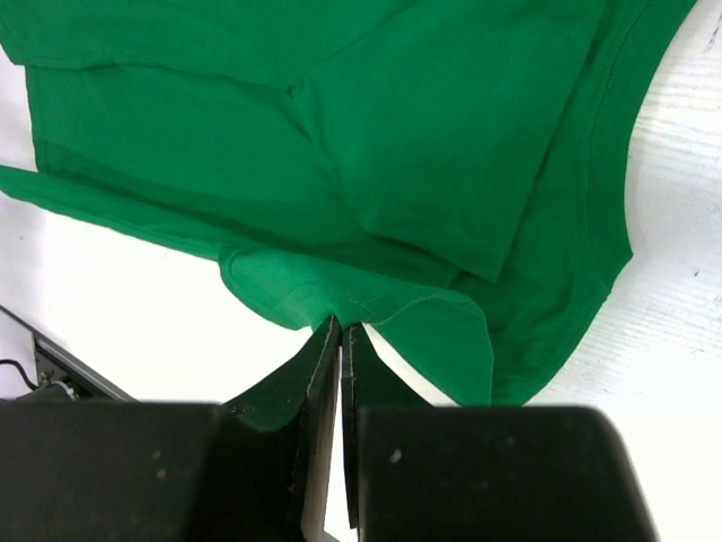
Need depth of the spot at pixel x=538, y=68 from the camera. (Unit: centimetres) 22.8 centimetres
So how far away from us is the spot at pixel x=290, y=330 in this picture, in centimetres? 36.9 centimetres
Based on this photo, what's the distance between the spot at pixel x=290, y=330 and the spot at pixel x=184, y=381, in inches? 7.1 inches
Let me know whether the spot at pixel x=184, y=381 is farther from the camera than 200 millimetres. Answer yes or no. yes
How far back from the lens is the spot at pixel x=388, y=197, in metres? 0.287 metres
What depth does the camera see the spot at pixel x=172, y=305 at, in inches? 17.7 inches
